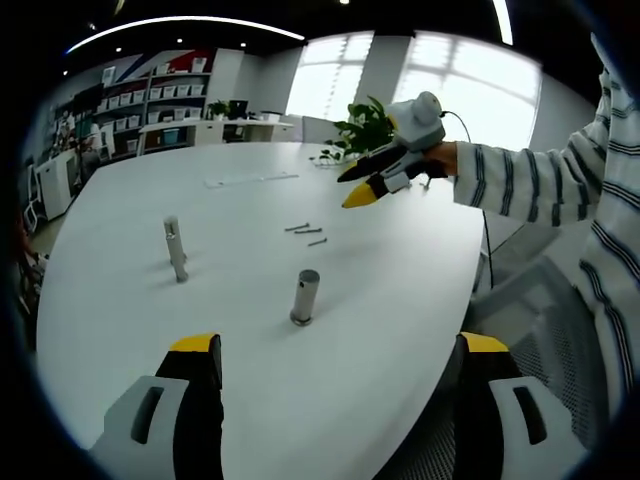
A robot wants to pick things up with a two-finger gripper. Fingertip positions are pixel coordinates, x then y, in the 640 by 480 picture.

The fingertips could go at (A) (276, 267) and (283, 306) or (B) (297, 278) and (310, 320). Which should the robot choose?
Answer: B

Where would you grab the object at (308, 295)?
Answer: [[284, 293], [324, 302]]

